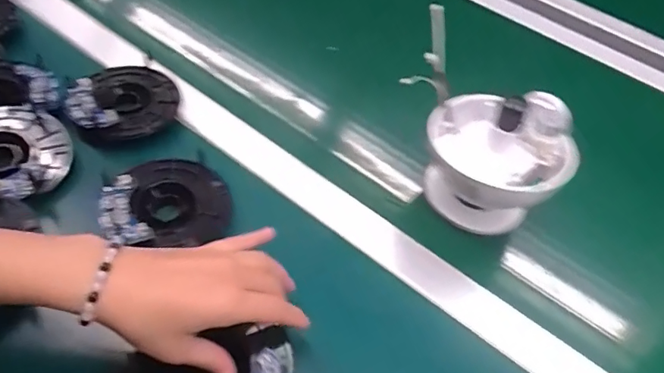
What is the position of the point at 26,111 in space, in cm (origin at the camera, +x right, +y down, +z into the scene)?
(-26.8, -6.6, 45.4)

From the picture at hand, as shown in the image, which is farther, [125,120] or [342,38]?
[342,38]

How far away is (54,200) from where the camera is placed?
40.8 cm

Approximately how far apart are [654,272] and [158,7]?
0.960m

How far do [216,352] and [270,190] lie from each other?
0.174m

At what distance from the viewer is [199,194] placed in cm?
43.6

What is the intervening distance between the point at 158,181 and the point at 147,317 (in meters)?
0.172

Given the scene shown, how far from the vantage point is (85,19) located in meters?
0.607

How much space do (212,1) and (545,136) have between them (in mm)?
748

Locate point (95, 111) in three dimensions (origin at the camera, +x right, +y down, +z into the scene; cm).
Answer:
(-21.1, -6.7, 46.2)

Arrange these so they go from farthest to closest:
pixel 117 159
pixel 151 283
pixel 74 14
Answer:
pixel 74 14, pixel 117 159, pixel 151 283

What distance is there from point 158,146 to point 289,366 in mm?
235

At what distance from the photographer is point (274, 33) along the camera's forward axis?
3.741 ft

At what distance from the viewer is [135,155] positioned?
0.457 metres

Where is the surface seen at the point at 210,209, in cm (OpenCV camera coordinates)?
(-10.0, 1.9, 42.7)

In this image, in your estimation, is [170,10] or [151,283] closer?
[151,283]

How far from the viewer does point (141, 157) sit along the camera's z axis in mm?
457

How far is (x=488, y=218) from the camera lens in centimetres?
47.1

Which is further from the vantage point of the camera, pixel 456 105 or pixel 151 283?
pixel 456 105

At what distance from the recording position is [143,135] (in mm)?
472

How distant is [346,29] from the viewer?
114.5 centimetres

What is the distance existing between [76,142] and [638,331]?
872 millimetres

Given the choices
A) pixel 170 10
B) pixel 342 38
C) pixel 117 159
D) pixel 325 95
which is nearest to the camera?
pixel 117 159
